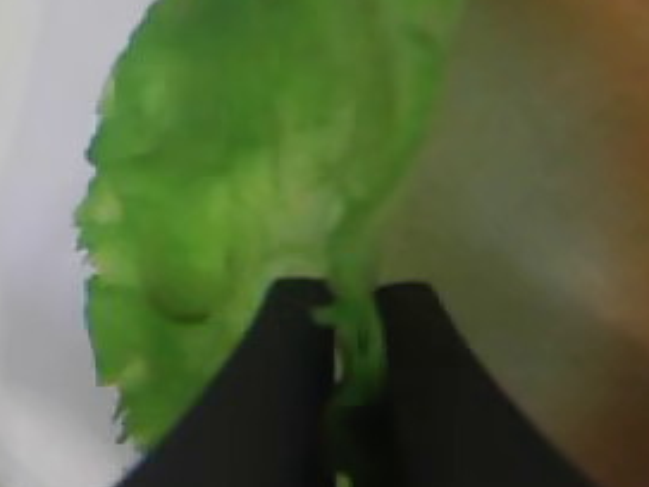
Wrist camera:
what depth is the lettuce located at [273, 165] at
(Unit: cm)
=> 16.1 cm
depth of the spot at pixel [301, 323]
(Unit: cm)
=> 10.7 cm
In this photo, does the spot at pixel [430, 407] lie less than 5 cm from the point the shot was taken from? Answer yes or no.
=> No
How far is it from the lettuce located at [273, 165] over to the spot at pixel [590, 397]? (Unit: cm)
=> 5.3 cm
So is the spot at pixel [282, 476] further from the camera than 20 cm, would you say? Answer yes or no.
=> No
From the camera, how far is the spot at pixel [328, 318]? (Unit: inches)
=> 4.3 in
